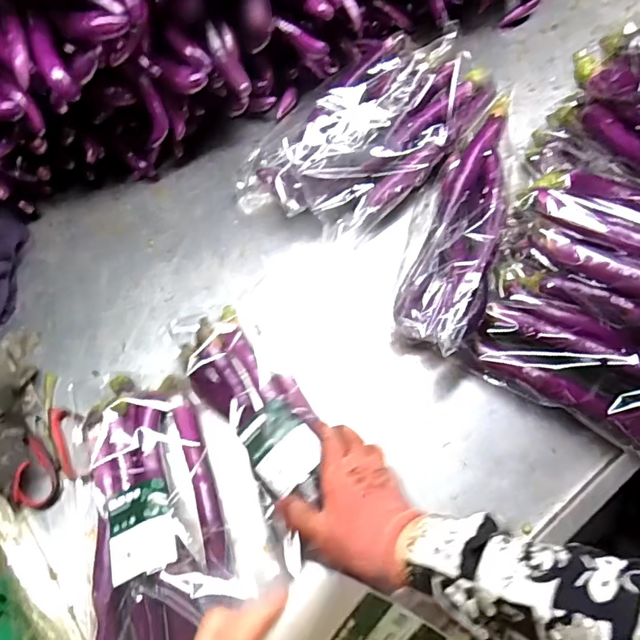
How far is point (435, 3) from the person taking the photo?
73.8 cm

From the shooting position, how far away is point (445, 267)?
0.54 m

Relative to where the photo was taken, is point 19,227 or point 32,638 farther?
point 19,227

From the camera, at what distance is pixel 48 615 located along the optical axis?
0.47 metres

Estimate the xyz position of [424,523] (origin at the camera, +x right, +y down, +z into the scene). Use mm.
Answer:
(83, 161, 395)

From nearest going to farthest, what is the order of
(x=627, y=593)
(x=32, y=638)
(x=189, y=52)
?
(x=627, y=593)
(x=32, y=638)
(x=189, y=52)

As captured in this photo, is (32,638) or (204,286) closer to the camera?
(32,638)

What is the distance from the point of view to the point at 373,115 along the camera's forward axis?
654 mm

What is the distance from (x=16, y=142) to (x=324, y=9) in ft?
1.38

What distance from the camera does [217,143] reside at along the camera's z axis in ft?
2.40

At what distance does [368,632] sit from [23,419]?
1.379ft

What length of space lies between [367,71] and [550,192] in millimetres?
323

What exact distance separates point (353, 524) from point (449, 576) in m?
0.09

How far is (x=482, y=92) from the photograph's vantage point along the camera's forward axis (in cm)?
71.9

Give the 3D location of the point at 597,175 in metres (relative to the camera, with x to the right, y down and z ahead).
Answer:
(0.316, -0.165, 0.571)

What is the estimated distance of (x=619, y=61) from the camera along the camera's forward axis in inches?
21.65

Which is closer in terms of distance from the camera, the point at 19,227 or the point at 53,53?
the point at 53,53

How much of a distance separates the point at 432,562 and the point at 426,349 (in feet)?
0.86

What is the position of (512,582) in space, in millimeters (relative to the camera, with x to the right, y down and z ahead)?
(131, 180, 342)

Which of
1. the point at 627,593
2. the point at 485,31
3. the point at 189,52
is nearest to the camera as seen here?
the point at 627,593

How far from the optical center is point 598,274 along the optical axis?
50.7cm

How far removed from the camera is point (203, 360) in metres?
0.56

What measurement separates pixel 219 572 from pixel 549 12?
0.97 meters
